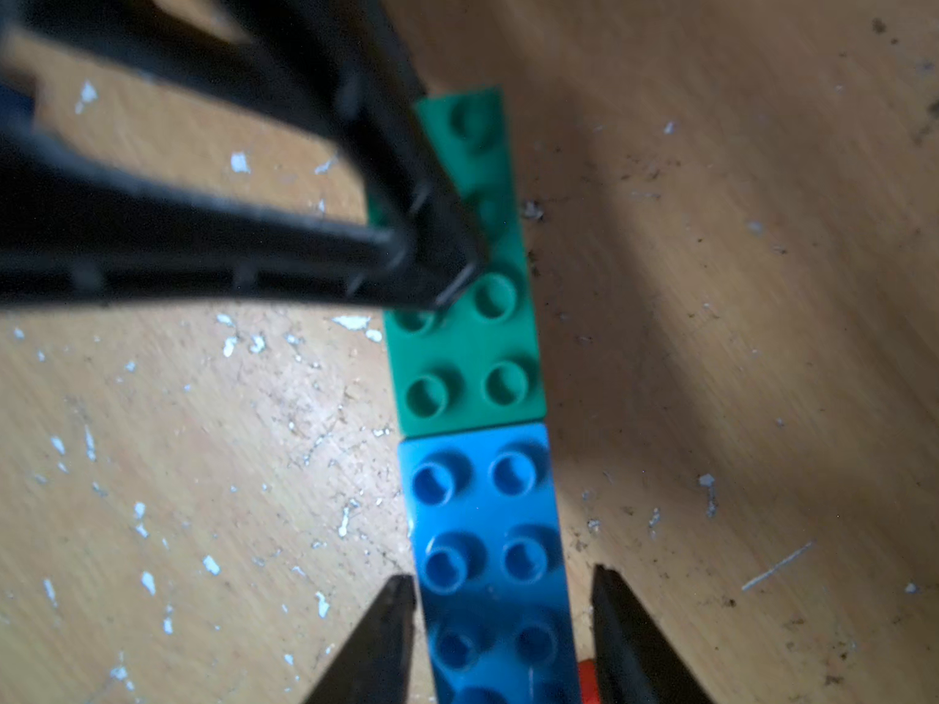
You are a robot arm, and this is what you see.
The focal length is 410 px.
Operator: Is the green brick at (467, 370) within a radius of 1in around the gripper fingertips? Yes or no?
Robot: No
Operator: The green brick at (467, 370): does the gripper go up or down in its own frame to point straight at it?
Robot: Up
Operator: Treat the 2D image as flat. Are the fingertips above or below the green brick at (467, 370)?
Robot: Below
